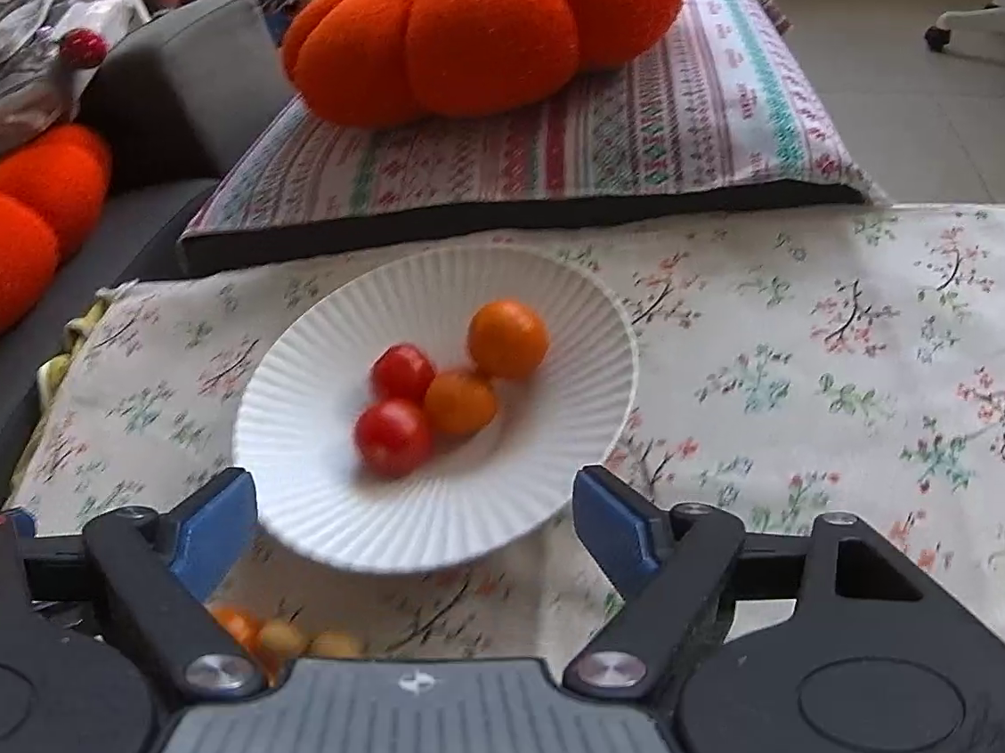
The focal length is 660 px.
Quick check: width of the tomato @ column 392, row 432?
roughly 1.5 inches
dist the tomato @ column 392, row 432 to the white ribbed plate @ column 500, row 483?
That's roughly 2.4 inches.
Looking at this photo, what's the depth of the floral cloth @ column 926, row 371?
Roughly 10.7 inches from the viewpoint.
